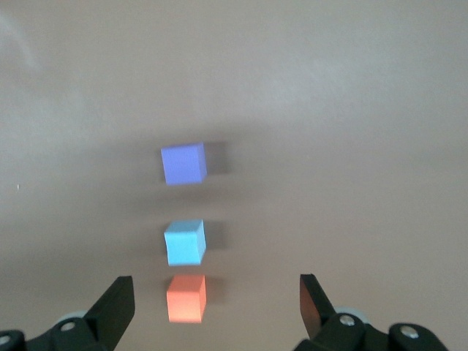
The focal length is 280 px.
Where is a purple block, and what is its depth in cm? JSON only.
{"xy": [184, 163], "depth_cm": 45.9}
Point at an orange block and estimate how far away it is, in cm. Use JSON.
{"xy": [186, 298], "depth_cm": 52.3}
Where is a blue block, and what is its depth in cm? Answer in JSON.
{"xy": [184, 243], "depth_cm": 49.8}
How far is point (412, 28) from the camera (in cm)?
44.3
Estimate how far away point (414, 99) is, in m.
0.47
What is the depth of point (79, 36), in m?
0.48
